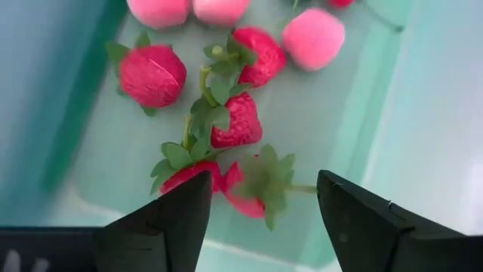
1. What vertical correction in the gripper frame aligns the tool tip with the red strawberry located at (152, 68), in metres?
The gripper's vertical error to the red strawberry located at (152, 68), expressed in its own frame, is 0.048 metres up.
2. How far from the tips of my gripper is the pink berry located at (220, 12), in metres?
The pink berry located at (220, 12) lies roughly 0.085 metres from the fingertips.
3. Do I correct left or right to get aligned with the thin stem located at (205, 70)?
In this image, the thin stem located at (205, 70) sits on the gripper's left.
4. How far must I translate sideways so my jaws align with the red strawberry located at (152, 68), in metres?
The TCP must translate sideways to align with the red strawberry located at (152, 68), by 0.052 metres left.
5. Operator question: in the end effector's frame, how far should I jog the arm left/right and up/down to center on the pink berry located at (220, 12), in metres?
The in-plane displacement from the gripper axis to the pink berry located at (220, 12) amounts to 0.022 metres left and 0.073 metres up.
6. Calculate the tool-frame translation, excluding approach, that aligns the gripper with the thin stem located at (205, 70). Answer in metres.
To center the thin stem located at (205, 70) on the tool axis, the gripper moves 0.028 metres left and 0.046 metres up.
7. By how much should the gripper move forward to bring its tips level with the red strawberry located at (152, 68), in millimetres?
The approach-axis offset between the TCP and the red strawberry located at (152, 68) is 19 millimetres.
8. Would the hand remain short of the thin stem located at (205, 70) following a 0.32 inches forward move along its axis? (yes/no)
Yes
